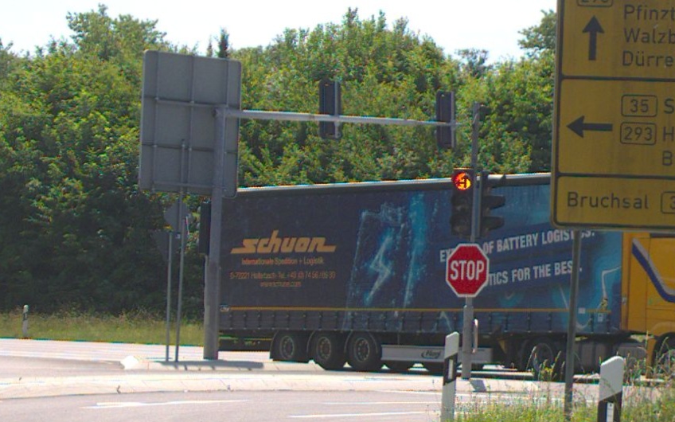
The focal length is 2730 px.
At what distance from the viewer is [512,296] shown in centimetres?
5554

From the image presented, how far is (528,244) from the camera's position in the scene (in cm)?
5527

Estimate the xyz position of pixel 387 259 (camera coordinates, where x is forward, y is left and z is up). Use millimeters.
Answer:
(58629, -1075, -1027)

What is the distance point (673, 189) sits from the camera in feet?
84.9

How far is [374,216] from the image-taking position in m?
59.2

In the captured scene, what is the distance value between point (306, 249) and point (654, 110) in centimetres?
3527

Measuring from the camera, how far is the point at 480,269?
4619 centimetres

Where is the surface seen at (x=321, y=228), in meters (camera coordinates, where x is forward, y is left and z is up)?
(60.57, 0.34, -0.38)

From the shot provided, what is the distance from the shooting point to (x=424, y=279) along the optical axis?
5776cm

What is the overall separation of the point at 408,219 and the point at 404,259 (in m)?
0.85

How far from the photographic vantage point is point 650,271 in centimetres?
5260

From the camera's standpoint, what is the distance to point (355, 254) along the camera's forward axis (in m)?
59.6

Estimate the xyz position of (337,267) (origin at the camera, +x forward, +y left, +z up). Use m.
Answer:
(60.06, -0.01, -1.23)

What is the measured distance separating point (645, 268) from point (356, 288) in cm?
887

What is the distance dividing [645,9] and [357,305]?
33.6 meters

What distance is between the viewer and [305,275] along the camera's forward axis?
60.9m
